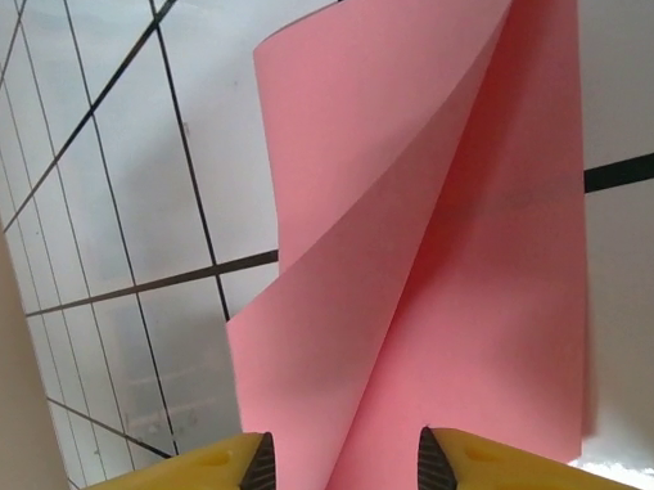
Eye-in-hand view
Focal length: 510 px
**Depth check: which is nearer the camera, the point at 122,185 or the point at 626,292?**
The point at 626,292 is in front.

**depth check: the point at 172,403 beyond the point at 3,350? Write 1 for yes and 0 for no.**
0

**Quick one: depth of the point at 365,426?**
Looks like 0.147 m.

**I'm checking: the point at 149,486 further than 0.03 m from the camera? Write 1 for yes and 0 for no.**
1

